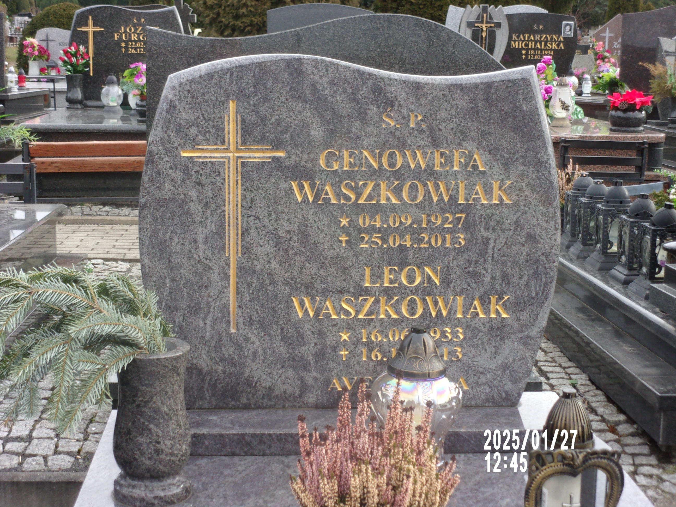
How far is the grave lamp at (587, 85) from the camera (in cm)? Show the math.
Edges: (586, 73), (586, 96)
Real span ≈ 22.6 cm
Span in pixels = 96 - 73 = 23 px
Focal length ≈ 1250 px
Depth = focal length × real span / span in pixels = 1250 × 22.6 / 23 = 1228.3 cm
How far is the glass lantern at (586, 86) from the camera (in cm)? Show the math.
Edges: (586, 73), (586, 96)
Real span ≈ 22.5 cm
Span in pixels = 96 - 73 = 23 px
Depth = focal length × real span / span in pixels = 1250 × 22.5 / 23 = 1222.8 cm
